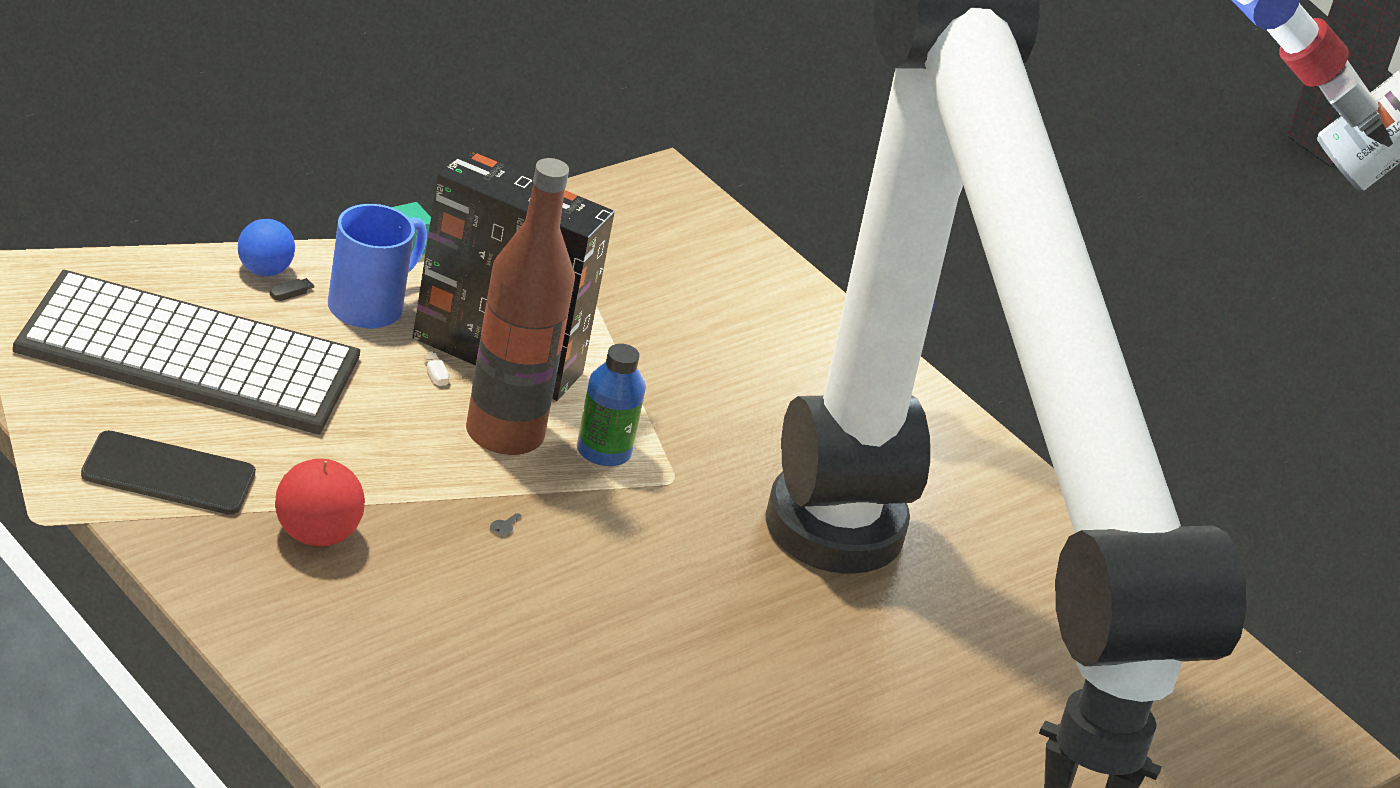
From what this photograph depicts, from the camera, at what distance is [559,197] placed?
286.1 cm

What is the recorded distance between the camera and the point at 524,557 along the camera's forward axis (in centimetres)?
289.0

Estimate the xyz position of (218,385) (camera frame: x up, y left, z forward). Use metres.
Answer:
(0.008, 0.450, 2.981)

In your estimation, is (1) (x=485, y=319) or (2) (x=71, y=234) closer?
(1) (x=485, y=319)

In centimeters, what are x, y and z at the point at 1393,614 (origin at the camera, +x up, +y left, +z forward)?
(-31.2, -98.0, 451.1)

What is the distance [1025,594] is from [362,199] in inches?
83.56

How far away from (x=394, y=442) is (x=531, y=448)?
0.424ft

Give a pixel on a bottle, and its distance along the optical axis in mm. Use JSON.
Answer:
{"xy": [612, 408], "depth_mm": 2975}

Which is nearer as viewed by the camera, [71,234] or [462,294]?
[462,294]

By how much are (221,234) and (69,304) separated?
5.586 feet

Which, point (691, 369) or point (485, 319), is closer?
point (485, 319)

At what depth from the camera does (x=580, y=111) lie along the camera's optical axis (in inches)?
204.00

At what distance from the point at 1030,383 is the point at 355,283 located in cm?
84.8

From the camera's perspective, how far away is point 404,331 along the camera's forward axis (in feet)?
10.260

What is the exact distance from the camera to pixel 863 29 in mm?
5555

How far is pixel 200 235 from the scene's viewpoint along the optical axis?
4.724 metres

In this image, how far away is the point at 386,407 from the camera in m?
3.027

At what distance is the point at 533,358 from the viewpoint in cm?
293.7
